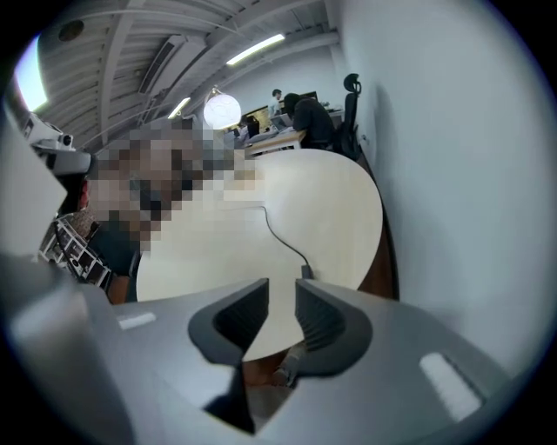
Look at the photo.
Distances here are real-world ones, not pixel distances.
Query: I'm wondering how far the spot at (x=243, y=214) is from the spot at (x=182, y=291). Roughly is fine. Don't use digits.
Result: Ten inches.
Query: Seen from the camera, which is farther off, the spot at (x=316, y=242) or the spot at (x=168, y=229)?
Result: The spot at (x=168, y=229).
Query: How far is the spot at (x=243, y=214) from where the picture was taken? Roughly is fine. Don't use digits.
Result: Fifteen inches.
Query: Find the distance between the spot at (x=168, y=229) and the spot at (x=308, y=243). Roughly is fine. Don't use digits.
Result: Twenty-five inches.
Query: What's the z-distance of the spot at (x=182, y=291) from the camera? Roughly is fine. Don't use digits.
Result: Ten inches.
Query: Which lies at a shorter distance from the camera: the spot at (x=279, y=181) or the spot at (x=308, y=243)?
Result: The spot at (x=308, y=243).
